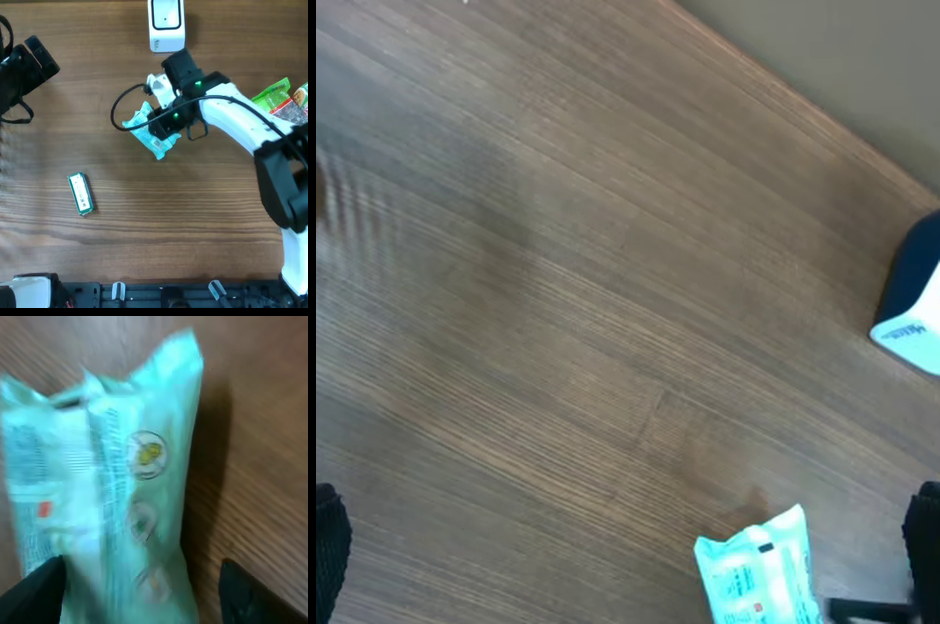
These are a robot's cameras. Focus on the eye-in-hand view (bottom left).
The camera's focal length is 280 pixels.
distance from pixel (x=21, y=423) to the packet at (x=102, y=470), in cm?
3.6 cm
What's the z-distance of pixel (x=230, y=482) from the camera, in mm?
Looks like 105 mm.
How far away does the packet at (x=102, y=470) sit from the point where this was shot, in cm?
The camera is 8.3 cm from the packet at (x=102, y=470).
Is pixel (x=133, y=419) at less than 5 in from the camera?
Yep
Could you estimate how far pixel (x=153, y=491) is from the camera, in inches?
It's about 3.3 in away.
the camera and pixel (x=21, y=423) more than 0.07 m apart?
Yep
